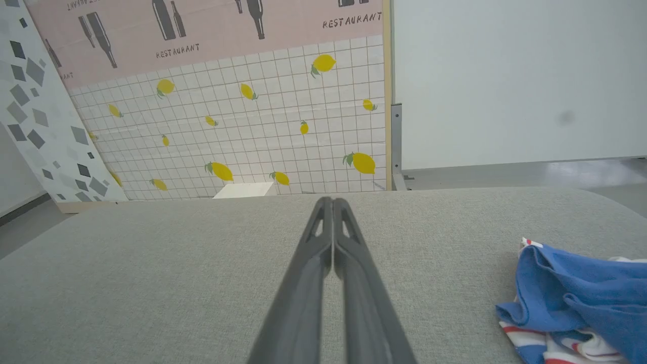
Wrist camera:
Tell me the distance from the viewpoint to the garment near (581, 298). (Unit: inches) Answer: I'd say 6.7 inches.
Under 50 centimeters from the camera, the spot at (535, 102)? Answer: No.
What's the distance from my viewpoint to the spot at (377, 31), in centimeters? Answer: The depth is 73.2 centimeters.
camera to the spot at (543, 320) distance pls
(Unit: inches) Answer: Depth: 6.7 inches.
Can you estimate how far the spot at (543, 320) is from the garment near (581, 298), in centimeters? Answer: About 3.2 centimeters.
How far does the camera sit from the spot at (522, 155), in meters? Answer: Roughly 1.008 meters from the viewpoint.
